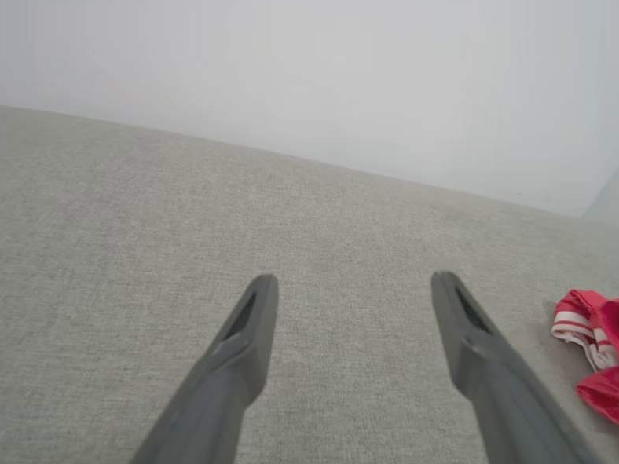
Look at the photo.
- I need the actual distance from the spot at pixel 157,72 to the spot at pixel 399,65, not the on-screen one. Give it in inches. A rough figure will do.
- approx. 13 in
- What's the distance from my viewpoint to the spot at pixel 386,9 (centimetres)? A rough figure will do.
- approx. 50 cm
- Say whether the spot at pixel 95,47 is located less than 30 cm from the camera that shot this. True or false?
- false
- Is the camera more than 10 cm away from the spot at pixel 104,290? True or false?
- true
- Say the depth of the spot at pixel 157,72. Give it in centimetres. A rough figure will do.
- approx. 53 cm
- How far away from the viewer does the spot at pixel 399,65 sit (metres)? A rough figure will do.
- approx. 0.55 m
